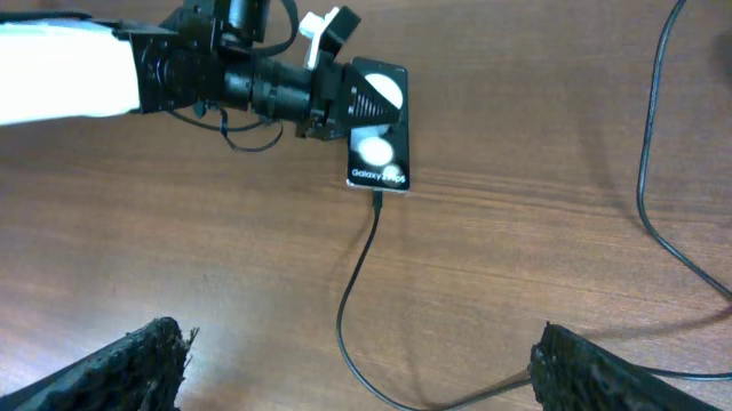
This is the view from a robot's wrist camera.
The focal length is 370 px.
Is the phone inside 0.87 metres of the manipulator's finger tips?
Yes
